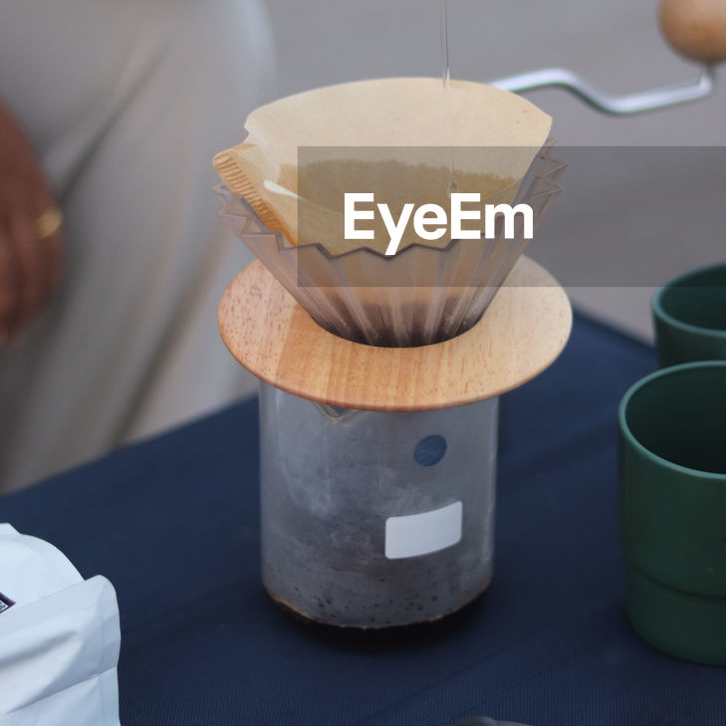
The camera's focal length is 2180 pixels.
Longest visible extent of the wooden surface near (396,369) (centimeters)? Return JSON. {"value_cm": 11.3}
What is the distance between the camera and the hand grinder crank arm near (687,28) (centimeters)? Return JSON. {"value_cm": 90.3}
